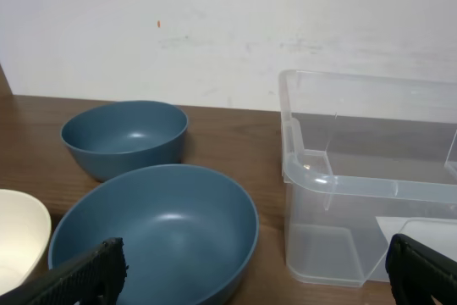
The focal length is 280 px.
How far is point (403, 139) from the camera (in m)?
0.445
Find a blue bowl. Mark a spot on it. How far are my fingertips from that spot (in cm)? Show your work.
Where the fingertips would meet: at (248, 250), depth ≈ 9.5 cm
Blue bowl: at (123, 136), depth ≈ 46.1 cm
Forward = object depth − fingertip depth = 46.1 − 9.5 = 36.6 cm
Right of the fingertips ≈ -21.3 cm
Down from the fingertips ≈ -6.1 cm
Total distance = √(forward² + right² + down²) = √(36.6² + (-21.3)² + (-6.1)²) = 42.8 cm
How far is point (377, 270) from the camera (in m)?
0.253
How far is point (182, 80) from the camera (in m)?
0.585
